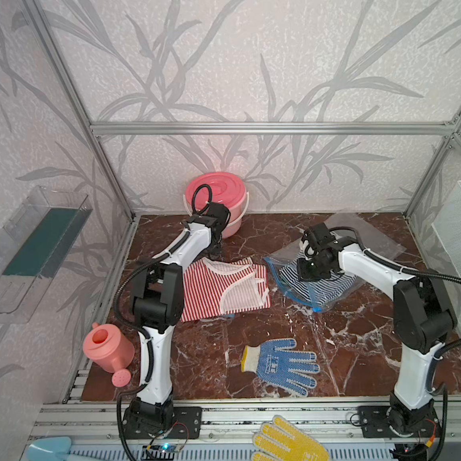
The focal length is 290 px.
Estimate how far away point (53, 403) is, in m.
0.818
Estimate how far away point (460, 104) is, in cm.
92.4
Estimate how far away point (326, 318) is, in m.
0.935
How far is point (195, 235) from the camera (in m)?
0.686
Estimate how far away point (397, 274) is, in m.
0.559
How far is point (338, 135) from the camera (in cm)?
101.6
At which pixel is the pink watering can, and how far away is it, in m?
(105, 345), 0.765 m
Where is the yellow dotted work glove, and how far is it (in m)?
(302, 453), 0.706 m
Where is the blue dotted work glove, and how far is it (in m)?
(274, 362), 0.846 m
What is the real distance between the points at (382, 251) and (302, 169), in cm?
43.5
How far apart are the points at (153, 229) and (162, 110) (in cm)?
46.4
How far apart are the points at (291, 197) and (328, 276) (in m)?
0.447
